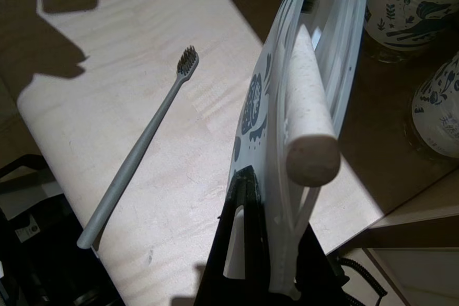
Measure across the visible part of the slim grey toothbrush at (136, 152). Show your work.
True size ≈ 17.9 cm
Edge pixels: (83, 248), (195, 50)
Size in the image = √((195 − 83)² + (248 − 50)²) = 227 px
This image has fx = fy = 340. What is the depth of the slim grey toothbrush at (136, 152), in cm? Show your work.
Depth = focal length × true size / size in the image = 340 × 17.9 / 227 = 26.8 cm
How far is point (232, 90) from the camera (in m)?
0.281
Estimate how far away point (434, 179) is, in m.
0.269
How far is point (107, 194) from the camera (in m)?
0.261
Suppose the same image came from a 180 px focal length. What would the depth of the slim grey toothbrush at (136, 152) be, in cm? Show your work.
Depth = focal length × true size / size in the image = 180 × 17.9 / 227 = 14.2 cm
